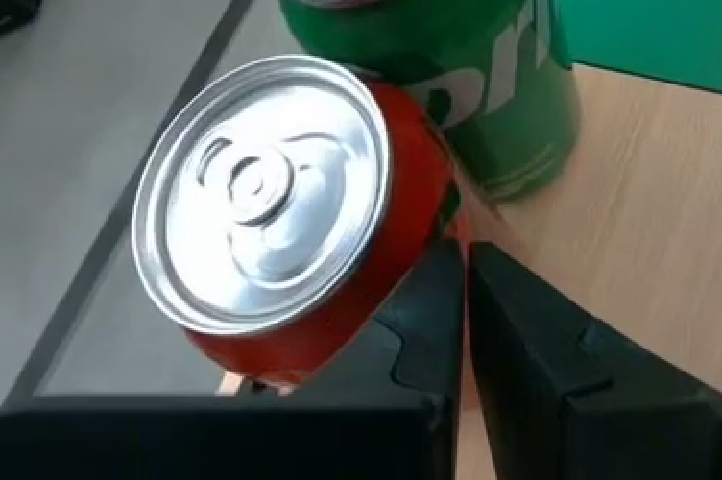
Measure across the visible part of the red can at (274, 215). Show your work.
Physical span ≈ 5.5 cm
Endpoints: (180, 325), (387, 85)
Span in the image = √((387 - 180)² + (325 - 85)²) = 317 px
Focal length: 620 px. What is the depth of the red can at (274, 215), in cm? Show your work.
Distance = focal length · physical span / span in the image = 620 · 5.5 / 317 = 10.8 cm
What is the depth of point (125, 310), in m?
1.361
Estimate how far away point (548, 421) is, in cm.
6.3
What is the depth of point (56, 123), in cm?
169.4
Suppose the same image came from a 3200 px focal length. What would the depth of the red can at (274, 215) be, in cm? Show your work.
Distance = focal length · physical span / span in the image = 3200 · 5.5 / 317 = 55.5 cm
